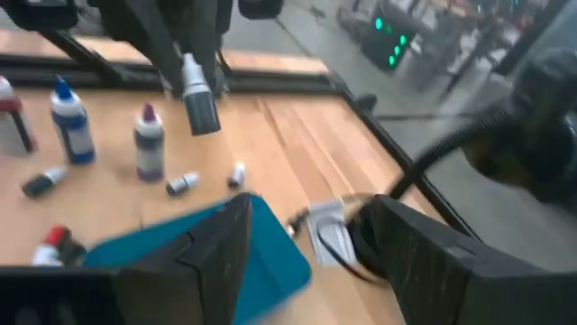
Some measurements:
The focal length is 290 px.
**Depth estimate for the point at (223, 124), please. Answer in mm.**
Roughly 534 millimetres

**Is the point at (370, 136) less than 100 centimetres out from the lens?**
Yes

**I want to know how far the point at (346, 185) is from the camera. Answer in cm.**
Roughly 51.1 centimetres

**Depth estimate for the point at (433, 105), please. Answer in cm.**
Roughly 295.6 centimetres

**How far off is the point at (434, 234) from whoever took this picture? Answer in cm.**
Roughly 7.1 centimetres

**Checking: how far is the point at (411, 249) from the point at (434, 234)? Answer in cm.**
Roughly 1.1 centimetres

